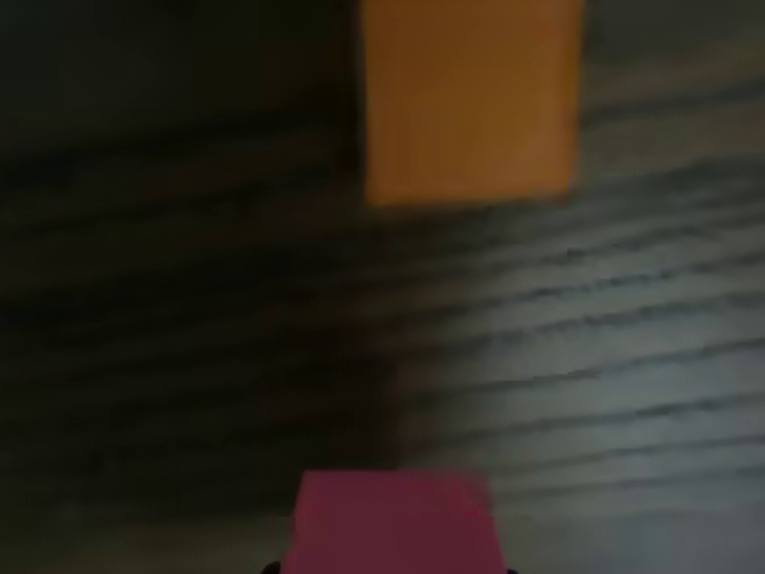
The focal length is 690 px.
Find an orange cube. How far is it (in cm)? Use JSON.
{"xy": [474, 79], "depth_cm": 8.1}
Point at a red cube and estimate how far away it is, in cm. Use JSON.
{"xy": [396, 558], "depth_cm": 8.0}
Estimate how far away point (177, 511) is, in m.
0.128
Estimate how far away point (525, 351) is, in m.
0.120
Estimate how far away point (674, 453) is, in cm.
12.7
